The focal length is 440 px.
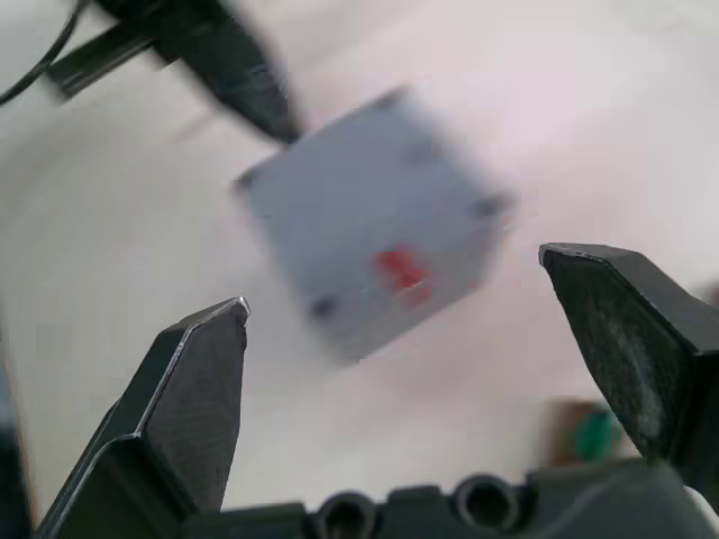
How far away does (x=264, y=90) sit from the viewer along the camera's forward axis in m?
0.164

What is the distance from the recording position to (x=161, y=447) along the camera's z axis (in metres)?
0.062

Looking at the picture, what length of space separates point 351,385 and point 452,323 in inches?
1.81

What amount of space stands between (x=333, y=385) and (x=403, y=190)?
7.8cm

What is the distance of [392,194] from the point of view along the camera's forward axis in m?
0.138

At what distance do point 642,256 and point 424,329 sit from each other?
104 millimetres

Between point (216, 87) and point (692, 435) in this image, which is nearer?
point (692, 435)

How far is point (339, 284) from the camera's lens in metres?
0.128

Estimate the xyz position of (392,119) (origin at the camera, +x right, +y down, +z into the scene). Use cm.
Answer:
(1.1, -5.1, 15.1)

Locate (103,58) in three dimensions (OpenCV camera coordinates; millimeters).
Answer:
(-100, -80, 168)

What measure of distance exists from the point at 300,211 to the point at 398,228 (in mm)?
31

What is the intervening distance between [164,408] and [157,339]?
0.015 metres

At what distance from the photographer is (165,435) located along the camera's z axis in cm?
6.4

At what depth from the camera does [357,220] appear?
13.5 cm

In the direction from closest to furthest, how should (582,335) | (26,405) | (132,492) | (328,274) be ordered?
(132,492), (582,335), (328,274), (26,405)

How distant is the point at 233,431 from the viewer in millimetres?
86

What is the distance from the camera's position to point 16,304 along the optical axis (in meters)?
0.198

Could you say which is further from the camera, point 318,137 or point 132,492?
point 318,137

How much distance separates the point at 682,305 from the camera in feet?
0.210

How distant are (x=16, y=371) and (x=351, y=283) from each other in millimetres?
159

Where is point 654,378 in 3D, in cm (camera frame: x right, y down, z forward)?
(4.5, 1.7, 6.6)

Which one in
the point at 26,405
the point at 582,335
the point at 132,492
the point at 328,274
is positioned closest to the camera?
the point at 132,492

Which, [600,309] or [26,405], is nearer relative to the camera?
[600,309]
